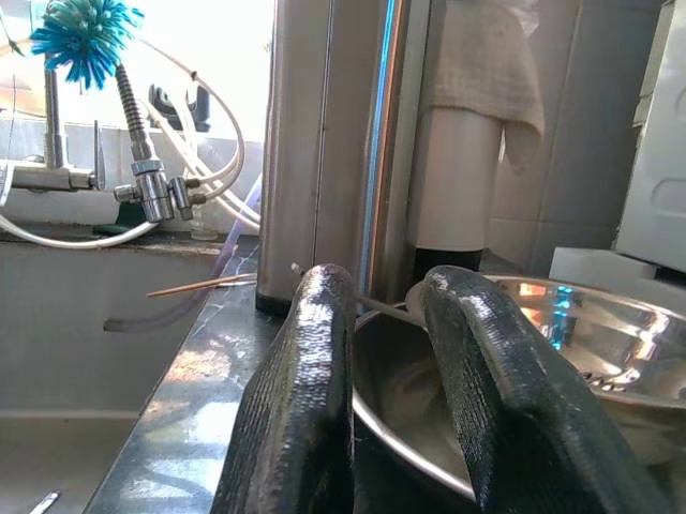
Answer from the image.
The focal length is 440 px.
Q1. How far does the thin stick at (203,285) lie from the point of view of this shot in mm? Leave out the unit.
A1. 360

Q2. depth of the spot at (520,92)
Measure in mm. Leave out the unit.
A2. 411

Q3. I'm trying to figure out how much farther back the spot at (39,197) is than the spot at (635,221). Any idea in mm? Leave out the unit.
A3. 74

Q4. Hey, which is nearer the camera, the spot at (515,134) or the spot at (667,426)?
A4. spot at (667,426)

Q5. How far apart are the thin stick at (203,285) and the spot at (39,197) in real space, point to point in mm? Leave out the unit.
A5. 305

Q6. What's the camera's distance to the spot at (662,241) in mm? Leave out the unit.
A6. 402

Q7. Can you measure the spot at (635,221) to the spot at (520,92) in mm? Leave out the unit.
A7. 181

